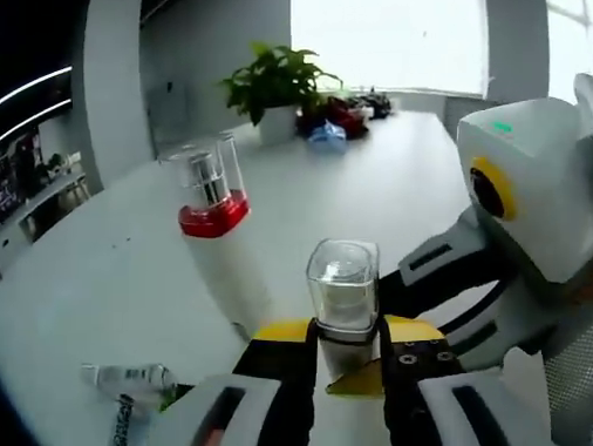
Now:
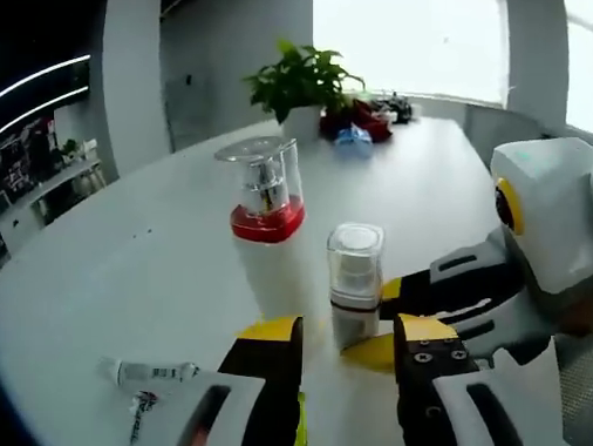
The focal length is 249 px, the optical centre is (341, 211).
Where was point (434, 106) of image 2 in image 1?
[413, 99]
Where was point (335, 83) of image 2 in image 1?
[310, 82]
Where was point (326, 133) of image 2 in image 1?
[302, 131]
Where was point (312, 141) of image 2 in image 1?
[287, 140]
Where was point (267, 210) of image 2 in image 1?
[209, 205]
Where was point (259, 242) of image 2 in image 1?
[204, 237]
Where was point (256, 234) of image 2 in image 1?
[200, 230]
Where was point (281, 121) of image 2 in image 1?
[257, 122]
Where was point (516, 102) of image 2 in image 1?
[496, 92]
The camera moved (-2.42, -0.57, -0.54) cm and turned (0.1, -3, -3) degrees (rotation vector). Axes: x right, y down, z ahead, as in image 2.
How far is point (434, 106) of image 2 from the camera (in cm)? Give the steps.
Match in image 1: (413, 99)
Lens distortion: too large to triangulate
Estimated depth ≈ 182.2 cm
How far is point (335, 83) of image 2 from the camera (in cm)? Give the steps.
Match in image 1: (310, 82)
Lens distortion: too large to triangulate
Estimated depth ≈ 75.7 cm
